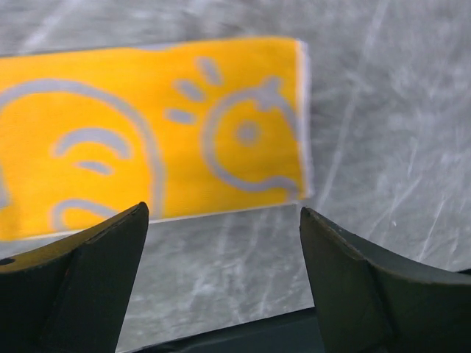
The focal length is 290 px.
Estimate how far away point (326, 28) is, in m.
0.228
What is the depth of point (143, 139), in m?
0.213
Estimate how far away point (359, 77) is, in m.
0.242
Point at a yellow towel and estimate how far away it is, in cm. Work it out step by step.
Pixel: (190, 129)
Edge pixels: (145, 47), (159, 219)
Span in the image = √((159 − 145)² + (219 − 47)²) = 173 px
Physical span ≈ 13.0 cm
Depth = focal length × physical span / span in the image = 290 × 13.0 / 173 = 21.8 cm
